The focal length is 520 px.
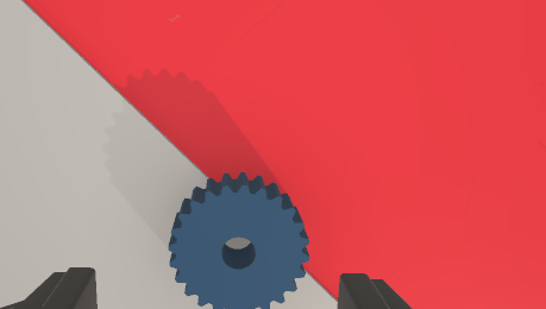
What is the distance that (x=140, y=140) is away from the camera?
20.1cm

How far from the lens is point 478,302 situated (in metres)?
0.231

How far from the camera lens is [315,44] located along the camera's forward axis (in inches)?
7.99

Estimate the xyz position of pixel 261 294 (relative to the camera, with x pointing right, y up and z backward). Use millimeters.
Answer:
(-5, -54, -196)

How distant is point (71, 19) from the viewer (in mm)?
192

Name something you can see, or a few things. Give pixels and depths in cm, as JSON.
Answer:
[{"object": "gear", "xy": [243, 266], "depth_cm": 19.5}]

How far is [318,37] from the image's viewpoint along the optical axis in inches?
7.97

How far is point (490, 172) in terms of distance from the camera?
0.219 meters

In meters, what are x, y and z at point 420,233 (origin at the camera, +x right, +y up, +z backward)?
(0.060, -0.033, -0.222)

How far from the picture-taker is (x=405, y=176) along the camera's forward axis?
0.216m

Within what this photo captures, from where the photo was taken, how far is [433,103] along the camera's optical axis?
0.694 feet
